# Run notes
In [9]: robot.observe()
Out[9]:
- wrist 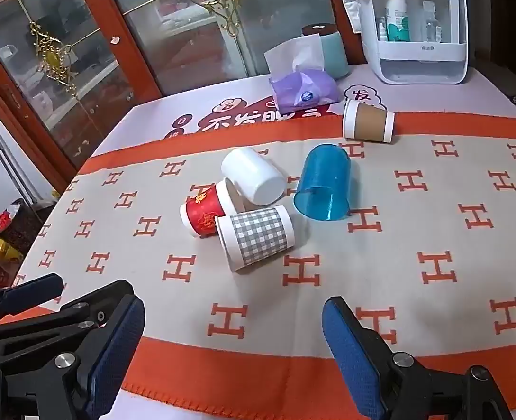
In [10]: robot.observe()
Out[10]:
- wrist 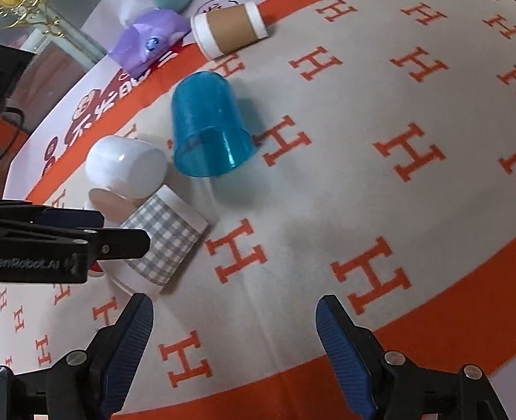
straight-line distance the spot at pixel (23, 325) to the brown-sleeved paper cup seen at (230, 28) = 573 mm.
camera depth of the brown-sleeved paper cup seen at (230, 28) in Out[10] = 319 mm.
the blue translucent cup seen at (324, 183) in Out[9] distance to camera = 367 mm.
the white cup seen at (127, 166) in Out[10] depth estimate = 279 mm.
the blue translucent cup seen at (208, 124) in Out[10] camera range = 241 mm.
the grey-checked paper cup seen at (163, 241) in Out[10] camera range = 228 mm.
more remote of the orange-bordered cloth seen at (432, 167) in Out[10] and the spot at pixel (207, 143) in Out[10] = The spot at pixel (207, 143) in Out[10].
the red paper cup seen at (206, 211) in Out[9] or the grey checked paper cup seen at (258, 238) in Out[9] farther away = The red paper cup.
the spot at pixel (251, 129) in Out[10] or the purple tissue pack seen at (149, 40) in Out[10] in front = The spot at pixel (251, 129) in Out[10].
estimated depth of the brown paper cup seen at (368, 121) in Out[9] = 455 mm.
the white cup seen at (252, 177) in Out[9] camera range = 423 mm.
